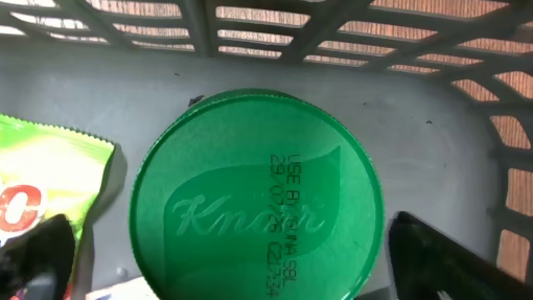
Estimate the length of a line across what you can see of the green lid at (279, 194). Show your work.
Actual size ~ 6.3 cm
Opposite edges: (133, 194), (380, 194)
Size in the image = 380 - 133 = 247 px
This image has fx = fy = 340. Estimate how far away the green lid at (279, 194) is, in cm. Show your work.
Distance = focal length * actual size / size in the image = 340 * 6.3 / 247 = 8.7 cm
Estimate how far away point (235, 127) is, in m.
0.085
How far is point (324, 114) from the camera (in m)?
0.085
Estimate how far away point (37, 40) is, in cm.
14.9
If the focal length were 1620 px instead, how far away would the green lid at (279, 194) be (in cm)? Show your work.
Distance = focal length * actual size / size in the image = 1620 * 6.3 / 247 = 41.3 cm
